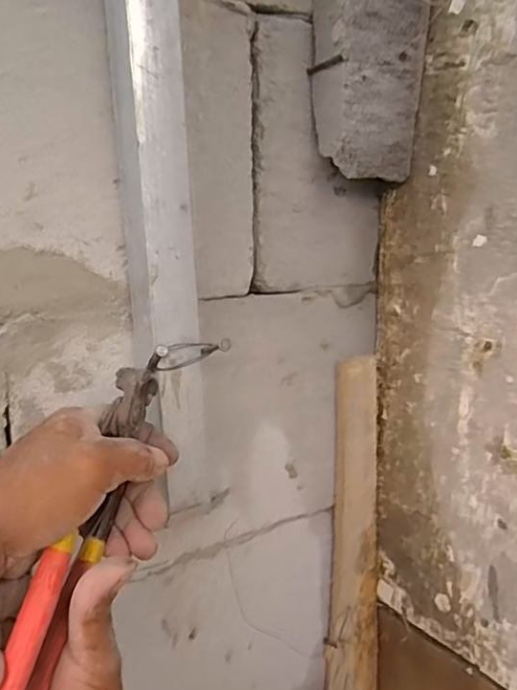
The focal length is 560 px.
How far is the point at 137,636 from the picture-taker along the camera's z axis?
0.43 m

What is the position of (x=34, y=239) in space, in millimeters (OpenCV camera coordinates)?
(-140, -66, 350)

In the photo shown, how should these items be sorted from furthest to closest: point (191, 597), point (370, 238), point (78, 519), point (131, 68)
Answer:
point (370, 238)
point (191, 597)
point (131, 68)
point (78, 519)

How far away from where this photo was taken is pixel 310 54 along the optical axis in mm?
439

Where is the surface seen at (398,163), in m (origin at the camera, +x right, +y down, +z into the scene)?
(0.109, -0.141, 0.456)

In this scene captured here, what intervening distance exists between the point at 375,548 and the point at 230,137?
393 mm

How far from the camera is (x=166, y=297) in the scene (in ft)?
1.18

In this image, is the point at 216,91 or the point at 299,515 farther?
the point at 299,515

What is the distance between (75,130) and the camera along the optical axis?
355 mm

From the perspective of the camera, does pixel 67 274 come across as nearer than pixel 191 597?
Yes

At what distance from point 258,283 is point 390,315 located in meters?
0.13

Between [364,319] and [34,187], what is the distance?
293mm

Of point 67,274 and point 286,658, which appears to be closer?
point 67,274

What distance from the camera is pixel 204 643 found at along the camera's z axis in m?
0.47

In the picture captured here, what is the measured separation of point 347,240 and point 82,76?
0.24 meters

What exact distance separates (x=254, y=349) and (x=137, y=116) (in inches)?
7.62

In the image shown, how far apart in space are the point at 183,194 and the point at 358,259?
195mm

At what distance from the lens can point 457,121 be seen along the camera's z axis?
431 mm

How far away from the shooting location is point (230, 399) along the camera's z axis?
1.470ft

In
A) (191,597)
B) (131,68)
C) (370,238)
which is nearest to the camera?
(131,68)

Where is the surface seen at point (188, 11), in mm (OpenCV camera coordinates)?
(-47, -219, 384)

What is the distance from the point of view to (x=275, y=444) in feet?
1.56

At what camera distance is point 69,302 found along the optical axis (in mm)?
367
